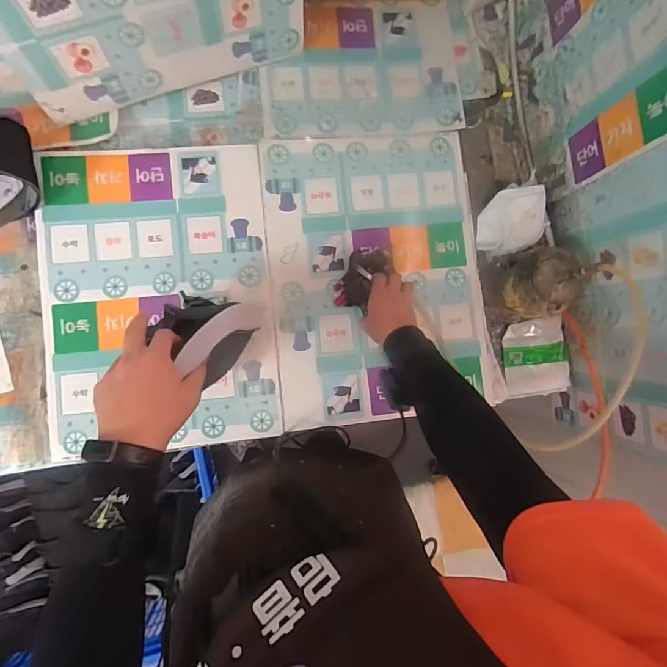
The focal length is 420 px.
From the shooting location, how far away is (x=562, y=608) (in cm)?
26.4

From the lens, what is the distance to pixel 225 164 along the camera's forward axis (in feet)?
2.472

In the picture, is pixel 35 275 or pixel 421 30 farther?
pixel 421 30

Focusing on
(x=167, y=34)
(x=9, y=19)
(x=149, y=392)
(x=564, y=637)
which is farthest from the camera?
(x=167, y=34)

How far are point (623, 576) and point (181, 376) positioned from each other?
0.409m

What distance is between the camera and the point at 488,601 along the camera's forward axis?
0.959 feet

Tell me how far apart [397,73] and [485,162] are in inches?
9.65

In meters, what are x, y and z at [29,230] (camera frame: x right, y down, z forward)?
(-0.534, -0.182, 0.715)

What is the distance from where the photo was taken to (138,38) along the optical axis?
637 mm

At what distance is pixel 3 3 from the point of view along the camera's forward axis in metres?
0.521

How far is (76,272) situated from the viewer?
2.363 feet

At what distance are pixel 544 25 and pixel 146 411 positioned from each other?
3.089 ft

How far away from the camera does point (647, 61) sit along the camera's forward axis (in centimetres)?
58.1

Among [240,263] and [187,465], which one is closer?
[240,263]

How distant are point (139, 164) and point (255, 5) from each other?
0.331 m

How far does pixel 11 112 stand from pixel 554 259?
3.117 ft

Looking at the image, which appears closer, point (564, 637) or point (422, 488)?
point (564, 637)

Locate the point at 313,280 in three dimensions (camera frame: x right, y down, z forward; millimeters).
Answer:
(-39, -99, 761)

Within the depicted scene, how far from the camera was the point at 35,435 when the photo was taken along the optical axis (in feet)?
2.311

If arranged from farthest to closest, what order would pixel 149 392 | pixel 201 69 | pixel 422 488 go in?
pixel 422 488, pixel 201 69, pixel 149 392

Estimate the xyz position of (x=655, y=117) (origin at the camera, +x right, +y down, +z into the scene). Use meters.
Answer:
(0.455, -0.307, 0.583)

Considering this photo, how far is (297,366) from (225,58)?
22.75 inches

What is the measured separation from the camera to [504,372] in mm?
803
